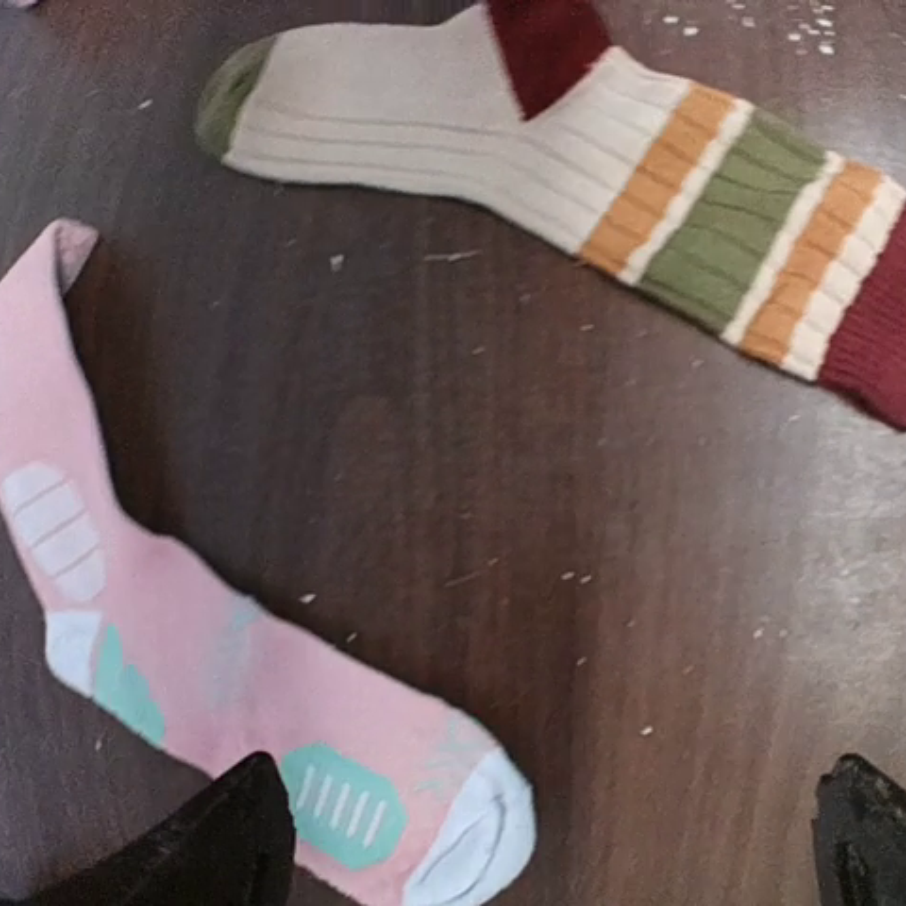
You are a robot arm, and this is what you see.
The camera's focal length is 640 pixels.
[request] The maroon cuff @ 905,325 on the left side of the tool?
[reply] nope
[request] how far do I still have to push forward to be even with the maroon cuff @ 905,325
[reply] 119mm
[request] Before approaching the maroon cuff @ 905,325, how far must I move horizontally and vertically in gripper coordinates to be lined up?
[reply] 112mm right; 56mm up
